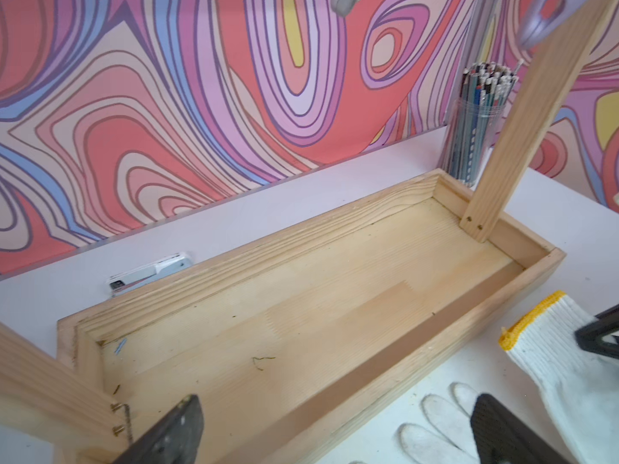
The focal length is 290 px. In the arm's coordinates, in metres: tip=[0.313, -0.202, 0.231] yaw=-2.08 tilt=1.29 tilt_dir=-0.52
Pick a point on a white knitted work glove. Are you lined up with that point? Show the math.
White knitted work glove: pixel (593, 395)
Where the gripper would land if lowered straight down: below the picture
Error right in the picture ≈ 0.235 m
Error up in the picture ≈ 0.067 m
Picture right, in the arm's axes = (cos(yaw), sin(yaw)) = (cos(-2.08), sin(-2.08)) = (-0.487, -0.873)
Picture up, in the arm's axes = (-sin(yaw), cos(yaw)) = (0.873, -0.487)
Move = error right * picture right + error up * picture up = 0.235 * (-0.487, -0.873) + 0.067 * (0.873, -0.487) = (-0.056, -0.238) m
Target = tip + move = (0.313, -0.202) + (-0.056, -0.238) = (0.257, -0.440) m
Distance to move = sqrt((-0.056)^2 + (-0.238)^2) = 0.244 m
Lined up (within 0.02 m)? 0.244 >= 0.02, so no
